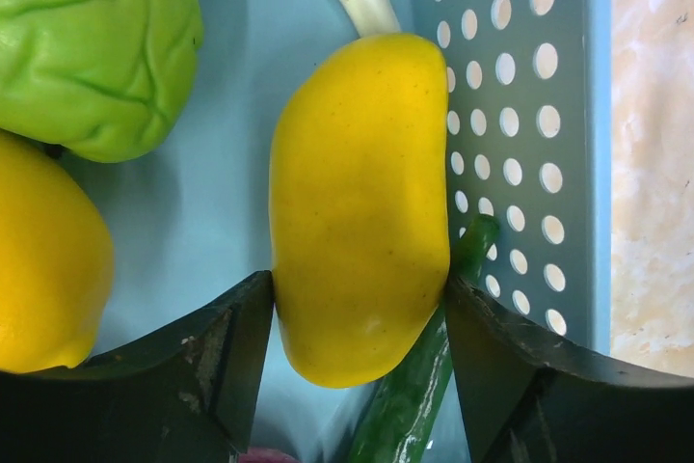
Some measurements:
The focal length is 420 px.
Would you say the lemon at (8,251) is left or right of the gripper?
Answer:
left
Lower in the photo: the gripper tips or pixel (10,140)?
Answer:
the gripper tips
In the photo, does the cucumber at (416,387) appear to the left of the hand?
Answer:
no
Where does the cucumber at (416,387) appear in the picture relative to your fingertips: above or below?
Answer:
below
